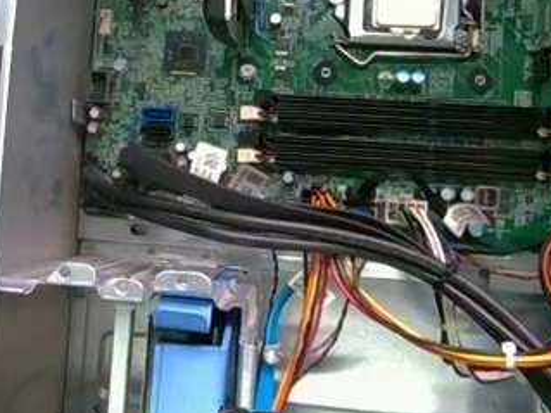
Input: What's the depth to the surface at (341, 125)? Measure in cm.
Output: 33.8
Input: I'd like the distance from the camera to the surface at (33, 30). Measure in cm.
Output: 27.4
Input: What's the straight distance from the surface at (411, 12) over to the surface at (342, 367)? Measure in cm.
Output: 18.2
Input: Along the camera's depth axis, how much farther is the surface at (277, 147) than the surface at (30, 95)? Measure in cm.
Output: 6.0
